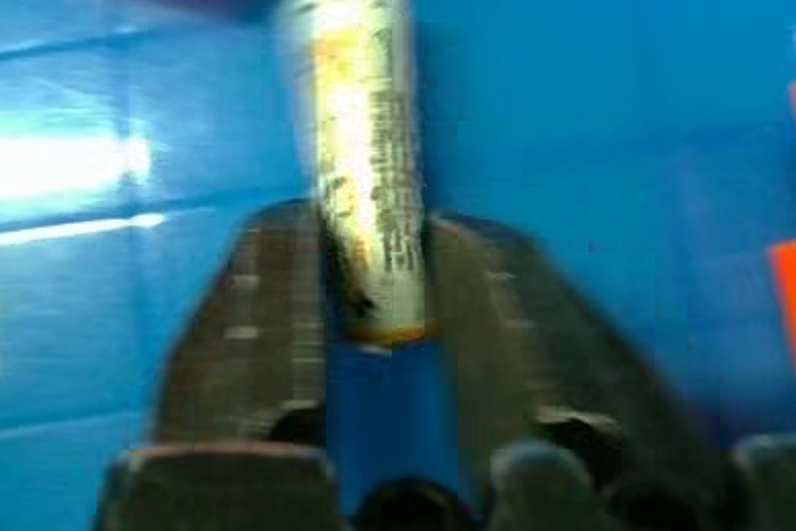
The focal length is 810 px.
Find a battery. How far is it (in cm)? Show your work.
Pixel: (347, 29)
Edge pixels: (312, 171), (417, 150)
Size in pixels = √((417 - 312)² + (171 - 150)²) = 107 px
True size ≈ 1.5 cm
Distance from the camera = focal length · true size / size in pixels = 810 · 1.5 / 107 = 11.4 cm
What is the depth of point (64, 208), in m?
0.111
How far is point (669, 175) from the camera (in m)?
0.112
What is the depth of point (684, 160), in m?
0.112
